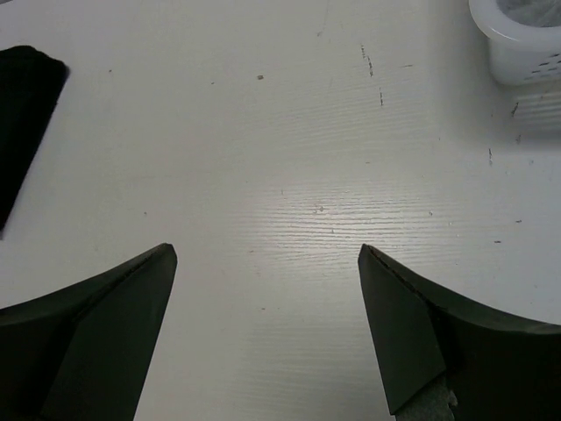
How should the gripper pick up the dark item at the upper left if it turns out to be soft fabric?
Pinch an edge and lift gently.
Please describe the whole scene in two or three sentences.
The camera looks down at a pale, wood-grained surface with small dark marks scattered over it. A black item lies at the left edge, and part of a white container shows at the top right. Two dark gripper fingers reach in from the bottom corners, with nothing held between them.
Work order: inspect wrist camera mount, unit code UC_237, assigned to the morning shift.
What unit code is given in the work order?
UC_237
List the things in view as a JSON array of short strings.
["pale wood-grained surface", "black item at the left edge", "white container", "two dark gripper fingers"]
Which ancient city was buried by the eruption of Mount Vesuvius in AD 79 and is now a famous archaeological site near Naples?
The city was Pompeii.
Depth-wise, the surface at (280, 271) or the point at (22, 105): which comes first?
surface at (280, 271)
